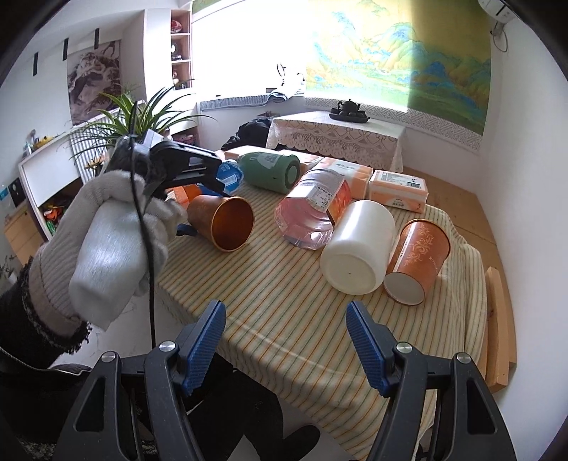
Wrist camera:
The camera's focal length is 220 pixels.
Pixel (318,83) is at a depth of 56.5 inches.
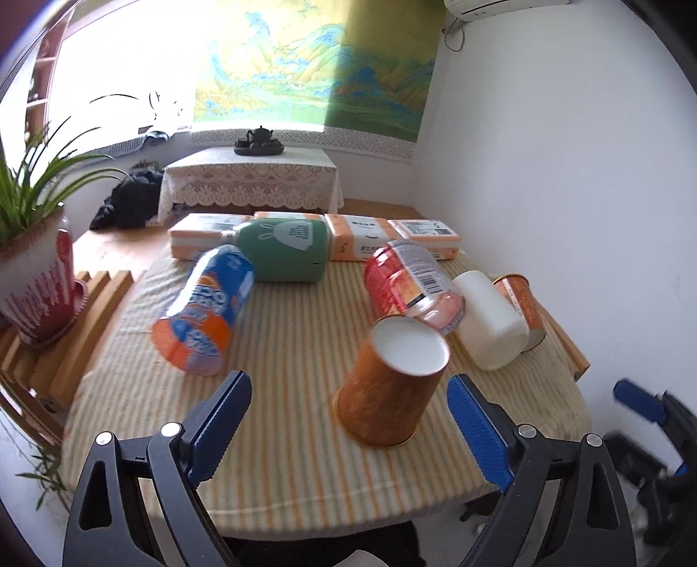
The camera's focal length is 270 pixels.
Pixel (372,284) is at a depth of 11.4 inches.
